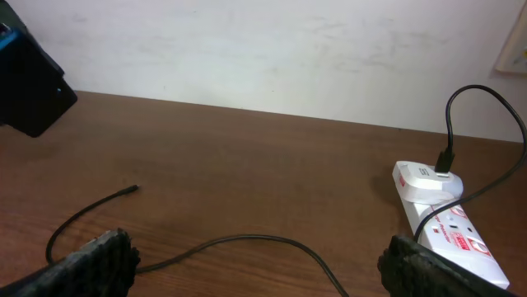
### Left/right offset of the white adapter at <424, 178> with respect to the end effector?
Right by 19.9 cm

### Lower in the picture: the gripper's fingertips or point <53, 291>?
Point <53, 291>

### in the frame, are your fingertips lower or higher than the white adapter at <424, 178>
Lower

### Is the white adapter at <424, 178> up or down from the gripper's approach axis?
Down

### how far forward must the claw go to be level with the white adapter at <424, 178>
21.1 cm

